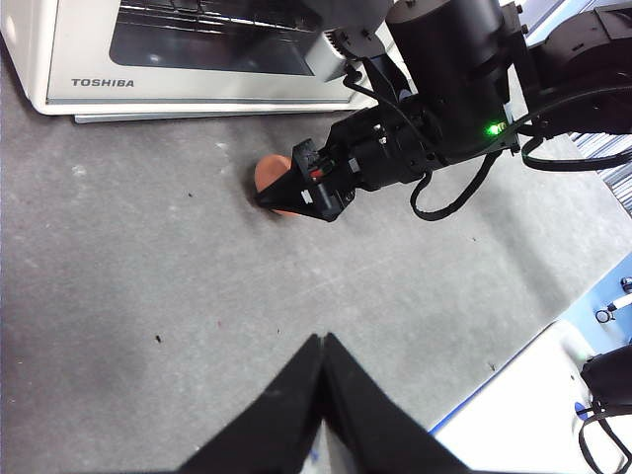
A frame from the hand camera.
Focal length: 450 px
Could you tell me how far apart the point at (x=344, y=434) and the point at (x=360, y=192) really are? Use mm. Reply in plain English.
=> Approximately 417 millimeters.
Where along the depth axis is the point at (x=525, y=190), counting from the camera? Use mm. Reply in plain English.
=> Close to 704 millimeters.
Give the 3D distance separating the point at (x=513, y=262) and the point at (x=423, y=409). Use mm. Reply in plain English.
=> Around 278 millimeters, point to point.
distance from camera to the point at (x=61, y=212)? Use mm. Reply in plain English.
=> The point at (x=61, y=212) sits about 304 millimeters away.
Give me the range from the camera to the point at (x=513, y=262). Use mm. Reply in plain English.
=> Depth: 577 millimeters.
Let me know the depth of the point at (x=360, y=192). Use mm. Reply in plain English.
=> Estimated at 485 millimeters.
